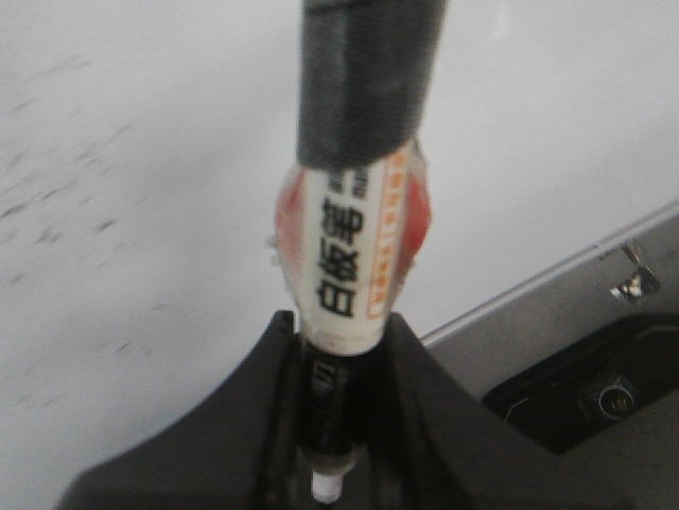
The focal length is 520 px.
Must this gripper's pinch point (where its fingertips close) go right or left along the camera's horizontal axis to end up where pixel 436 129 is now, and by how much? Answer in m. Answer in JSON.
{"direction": "right", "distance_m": 0.042}

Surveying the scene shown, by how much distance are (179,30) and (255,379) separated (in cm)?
12.0

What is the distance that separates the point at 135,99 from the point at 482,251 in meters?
0.211

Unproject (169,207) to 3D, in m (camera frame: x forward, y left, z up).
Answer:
(0.206, 0.067, 0.010)

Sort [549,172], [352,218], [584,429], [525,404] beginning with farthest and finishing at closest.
[525,404], [584,429], [549,172], [352,218]

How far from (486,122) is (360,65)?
178 millimetres

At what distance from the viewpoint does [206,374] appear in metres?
0.294

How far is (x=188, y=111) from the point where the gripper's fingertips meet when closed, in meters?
0.111

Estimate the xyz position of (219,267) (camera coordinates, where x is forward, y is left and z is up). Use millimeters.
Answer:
(240, 56, -16)

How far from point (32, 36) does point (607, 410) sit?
829 millimetres

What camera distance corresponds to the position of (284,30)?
0.172m

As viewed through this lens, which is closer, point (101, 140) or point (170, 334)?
point (101, 140)

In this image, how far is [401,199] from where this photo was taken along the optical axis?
85 mm

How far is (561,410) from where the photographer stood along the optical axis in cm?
79.8

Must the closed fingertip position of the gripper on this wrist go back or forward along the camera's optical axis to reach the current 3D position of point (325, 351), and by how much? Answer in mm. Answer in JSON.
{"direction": "back", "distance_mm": 18}

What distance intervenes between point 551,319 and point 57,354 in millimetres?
844

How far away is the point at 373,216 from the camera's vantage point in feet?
0.274

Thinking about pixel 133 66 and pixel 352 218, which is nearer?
pixel 352 218

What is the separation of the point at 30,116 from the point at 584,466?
0.778 m

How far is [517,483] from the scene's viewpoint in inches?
2.14

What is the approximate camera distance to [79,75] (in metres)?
0.159

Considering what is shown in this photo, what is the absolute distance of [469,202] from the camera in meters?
0.272

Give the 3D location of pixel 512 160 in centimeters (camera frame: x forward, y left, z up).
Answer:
(26.1, -8.6, 3.6)

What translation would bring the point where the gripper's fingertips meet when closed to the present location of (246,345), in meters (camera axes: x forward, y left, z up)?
(0.174, 0.052, -0.029)

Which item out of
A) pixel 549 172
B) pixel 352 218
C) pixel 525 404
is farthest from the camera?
pixel 525 404

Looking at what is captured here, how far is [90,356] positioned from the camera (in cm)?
25.0

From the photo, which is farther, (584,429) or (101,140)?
(584,429)
